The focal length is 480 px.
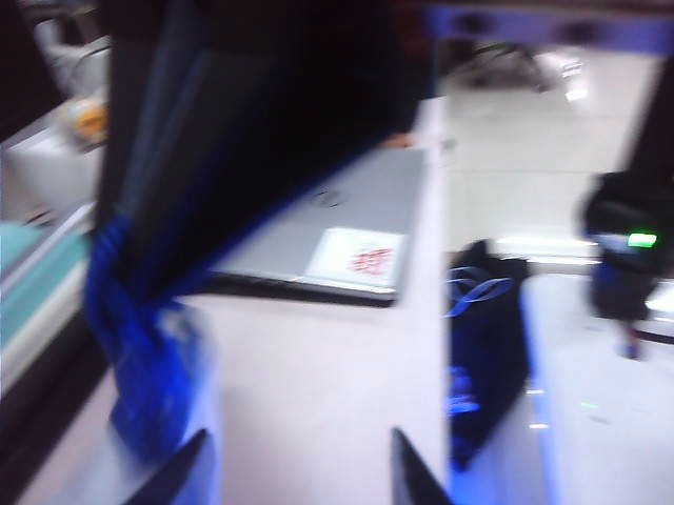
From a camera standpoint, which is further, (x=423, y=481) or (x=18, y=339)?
(x=18, y=339)

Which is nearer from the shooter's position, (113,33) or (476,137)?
(113,33)

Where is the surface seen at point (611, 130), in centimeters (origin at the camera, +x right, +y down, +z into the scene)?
(140.2, -65.0, 254.1)

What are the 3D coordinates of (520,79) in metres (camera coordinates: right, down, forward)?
(1.166, -1.166, 3.208)

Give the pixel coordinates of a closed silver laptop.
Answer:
(337, 215)

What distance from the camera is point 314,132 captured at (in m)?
0.111

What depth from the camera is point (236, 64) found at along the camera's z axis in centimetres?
8.6

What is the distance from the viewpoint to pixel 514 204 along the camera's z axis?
207.0cm

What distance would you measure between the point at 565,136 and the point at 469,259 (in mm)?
1763

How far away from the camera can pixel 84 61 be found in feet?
2.253

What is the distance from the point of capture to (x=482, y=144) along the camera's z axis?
8.287 ft

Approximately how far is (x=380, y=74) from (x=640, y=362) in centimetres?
42.5

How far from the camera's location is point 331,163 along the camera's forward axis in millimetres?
110

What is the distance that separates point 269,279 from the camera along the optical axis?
1.693ft

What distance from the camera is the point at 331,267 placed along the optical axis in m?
0.523

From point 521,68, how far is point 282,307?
10.980 ft

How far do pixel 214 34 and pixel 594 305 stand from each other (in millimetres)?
469

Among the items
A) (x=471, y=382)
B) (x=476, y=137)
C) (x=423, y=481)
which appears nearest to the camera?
(x=423, y=481)
